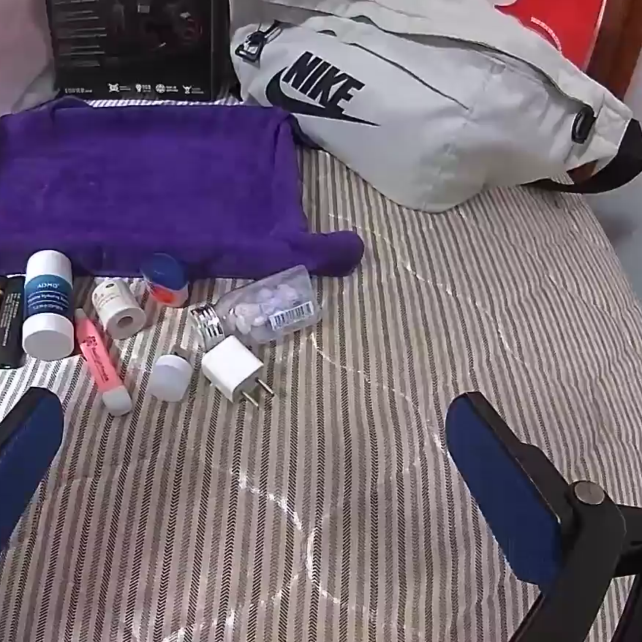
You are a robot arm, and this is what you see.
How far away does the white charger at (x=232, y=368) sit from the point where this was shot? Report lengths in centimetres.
26.0 centimetres
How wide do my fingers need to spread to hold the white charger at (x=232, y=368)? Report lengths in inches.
1.2 inches
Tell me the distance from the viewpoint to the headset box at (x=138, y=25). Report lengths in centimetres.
46.4 centimetres
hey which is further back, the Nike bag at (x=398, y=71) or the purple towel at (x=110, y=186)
the purple towel
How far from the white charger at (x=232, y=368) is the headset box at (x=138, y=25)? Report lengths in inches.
16.4 inches
